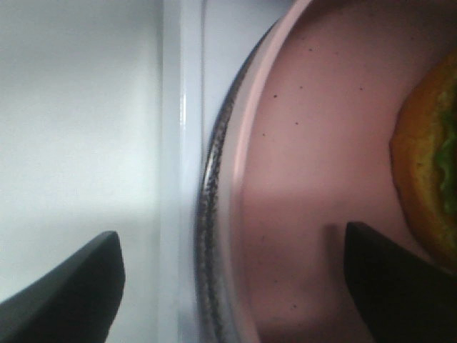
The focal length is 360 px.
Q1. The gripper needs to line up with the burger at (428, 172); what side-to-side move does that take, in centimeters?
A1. 7.6 cm right

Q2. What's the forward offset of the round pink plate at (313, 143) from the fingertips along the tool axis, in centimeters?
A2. roughly 3.1 cm

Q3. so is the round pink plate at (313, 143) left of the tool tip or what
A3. no

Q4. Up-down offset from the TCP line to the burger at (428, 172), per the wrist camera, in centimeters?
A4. 1.8 cm up

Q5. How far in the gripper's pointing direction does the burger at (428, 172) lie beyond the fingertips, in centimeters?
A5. roughly 2.3 cm

